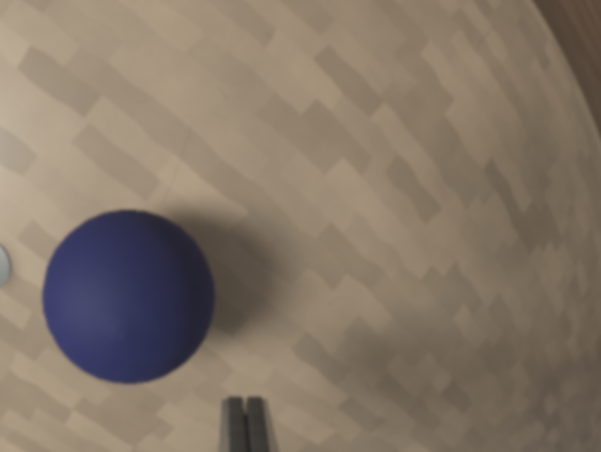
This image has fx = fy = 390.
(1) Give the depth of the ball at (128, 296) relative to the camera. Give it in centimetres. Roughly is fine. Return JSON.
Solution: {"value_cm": 10}
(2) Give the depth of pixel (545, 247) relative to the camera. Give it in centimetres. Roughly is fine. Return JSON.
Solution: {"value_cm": 26}
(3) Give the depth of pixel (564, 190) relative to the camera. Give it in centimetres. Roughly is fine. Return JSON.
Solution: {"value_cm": 25}
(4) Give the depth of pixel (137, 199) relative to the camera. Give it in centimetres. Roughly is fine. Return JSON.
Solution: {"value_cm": 16}
